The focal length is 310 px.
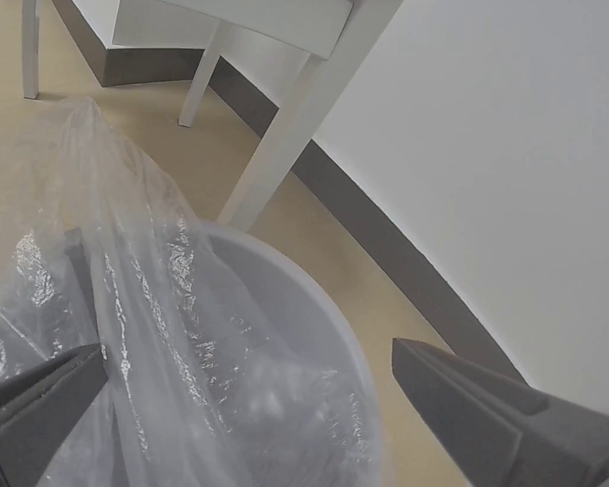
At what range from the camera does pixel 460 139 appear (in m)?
0.473

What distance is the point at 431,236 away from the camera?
572mm

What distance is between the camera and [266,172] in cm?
24.9

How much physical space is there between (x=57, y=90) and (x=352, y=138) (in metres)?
0.627

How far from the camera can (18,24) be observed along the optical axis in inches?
17.86

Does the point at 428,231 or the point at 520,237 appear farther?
the point at 428,231

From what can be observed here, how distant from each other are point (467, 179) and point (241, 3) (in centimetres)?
48.2

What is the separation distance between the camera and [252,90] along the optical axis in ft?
2.143

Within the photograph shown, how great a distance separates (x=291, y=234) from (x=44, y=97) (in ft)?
1.886

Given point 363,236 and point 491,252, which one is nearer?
point 491,252

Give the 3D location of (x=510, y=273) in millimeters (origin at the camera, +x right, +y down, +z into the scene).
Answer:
(371, 63, 512)

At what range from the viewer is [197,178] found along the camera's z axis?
0.528 m

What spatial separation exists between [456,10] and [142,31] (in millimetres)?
601

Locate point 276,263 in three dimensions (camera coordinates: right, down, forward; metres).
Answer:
(-0.018, 0.013, 0.204)

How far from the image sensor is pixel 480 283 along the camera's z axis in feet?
1.811

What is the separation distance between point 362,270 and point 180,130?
18.80 inches

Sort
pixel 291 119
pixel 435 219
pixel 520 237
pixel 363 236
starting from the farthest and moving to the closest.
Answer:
pixel 363 236, pixel 435 219, pixel 520 237, pixel 291 119

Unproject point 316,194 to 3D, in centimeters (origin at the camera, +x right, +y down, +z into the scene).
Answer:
(2.8, -10.8, 67.3)

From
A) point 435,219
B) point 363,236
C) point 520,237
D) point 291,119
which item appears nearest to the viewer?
point 291,119

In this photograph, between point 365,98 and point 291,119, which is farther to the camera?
point 365,98

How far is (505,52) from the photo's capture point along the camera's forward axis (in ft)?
1.226

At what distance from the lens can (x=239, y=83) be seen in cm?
66.4
